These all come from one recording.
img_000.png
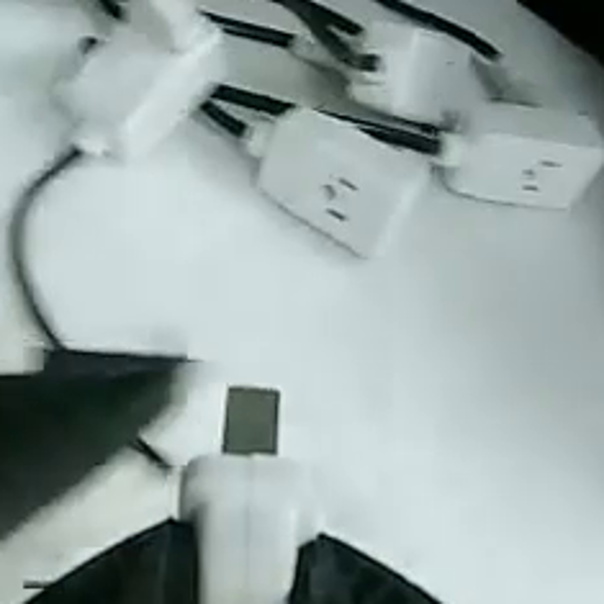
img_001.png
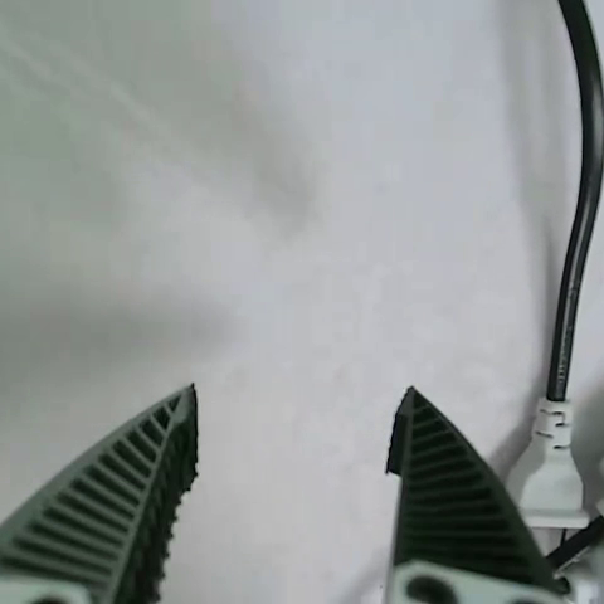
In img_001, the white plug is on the right.
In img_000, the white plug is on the left.
